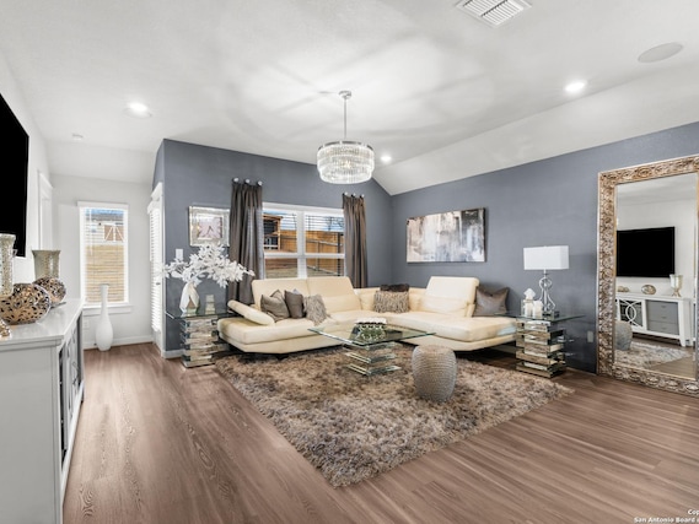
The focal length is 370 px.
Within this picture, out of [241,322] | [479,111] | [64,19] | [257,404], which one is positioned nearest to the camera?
[64,19]

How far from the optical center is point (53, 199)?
501 centimetres

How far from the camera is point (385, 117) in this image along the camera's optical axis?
4055mm

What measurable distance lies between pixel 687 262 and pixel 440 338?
2.50 metres

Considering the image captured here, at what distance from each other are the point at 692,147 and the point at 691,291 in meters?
1.33

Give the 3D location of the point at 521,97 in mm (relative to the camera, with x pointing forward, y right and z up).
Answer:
(3581, 1657, 1586)

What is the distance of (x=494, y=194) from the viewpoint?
17.1 feet

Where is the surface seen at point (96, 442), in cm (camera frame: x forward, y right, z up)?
(252, -173, -124)

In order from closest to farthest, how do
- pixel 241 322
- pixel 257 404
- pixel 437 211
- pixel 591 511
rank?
pixel 591 511, pixel 257 404, pixel 241 322, pixel 437 211

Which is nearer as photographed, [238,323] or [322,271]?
[238,323]

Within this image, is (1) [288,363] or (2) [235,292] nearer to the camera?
(1) [288,363]

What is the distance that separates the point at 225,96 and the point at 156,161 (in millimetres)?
2320

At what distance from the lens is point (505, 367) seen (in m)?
4.31

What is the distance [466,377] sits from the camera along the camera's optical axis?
3.84m

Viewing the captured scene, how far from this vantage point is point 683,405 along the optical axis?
3.19 metres

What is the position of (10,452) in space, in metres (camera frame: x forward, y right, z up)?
(1.50, -1.39, -0.78)

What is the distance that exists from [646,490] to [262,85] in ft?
12.7

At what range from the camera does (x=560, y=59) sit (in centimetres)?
288

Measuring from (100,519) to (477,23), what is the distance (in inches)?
139

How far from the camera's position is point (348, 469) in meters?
2.15

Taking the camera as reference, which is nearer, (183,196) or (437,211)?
(183,196)

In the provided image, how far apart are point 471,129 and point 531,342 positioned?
257 cm

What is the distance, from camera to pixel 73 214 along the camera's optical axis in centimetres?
516
